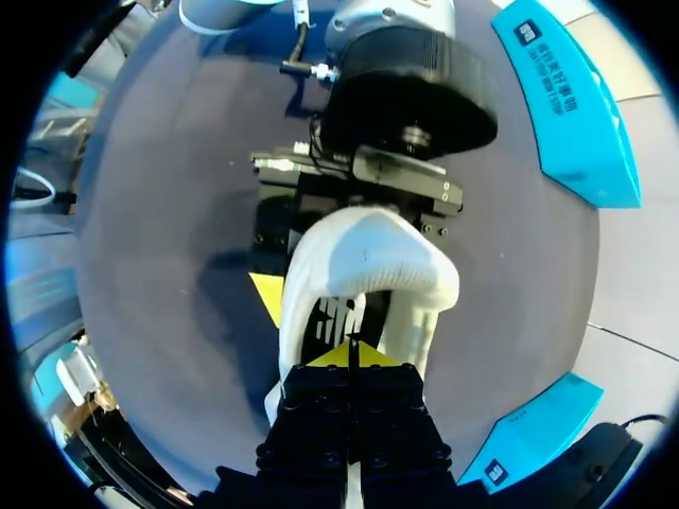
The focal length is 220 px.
The depth of the spot at (375, 176) is 112 millimetres.
The depth of the spot at (458, 260) is 196 millimetres.
The depth of the spot at (232, 127) is 145 millimetres.
The depth of the spot at (211, 126) is 140 millimetres.
The depth of the spot at (234, 276) is 160 millimetres.
